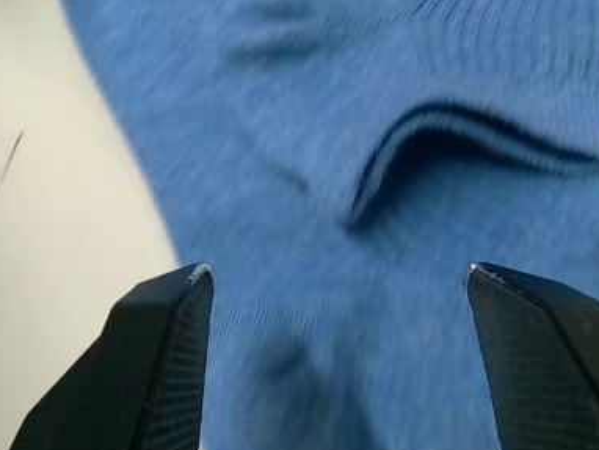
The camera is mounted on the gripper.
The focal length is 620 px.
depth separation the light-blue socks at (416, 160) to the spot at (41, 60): 2.3 inches
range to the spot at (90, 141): 6.6 inches
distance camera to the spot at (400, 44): 5.8 inches
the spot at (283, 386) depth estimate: 4.7 inches
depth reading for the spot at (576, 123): 5.0 inches
